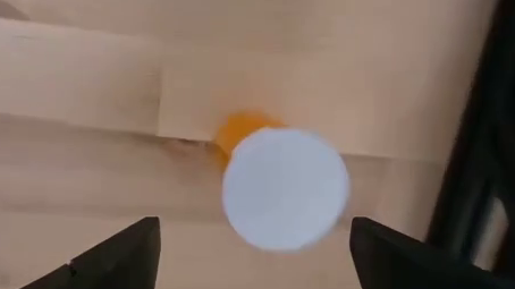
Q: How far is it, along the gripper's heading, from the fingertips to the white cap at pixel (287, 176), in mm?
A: 21 mm ahead.
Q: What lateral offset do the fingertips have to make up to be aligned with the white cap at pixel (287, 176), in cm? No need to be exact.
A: Something like 1 cm to the right.
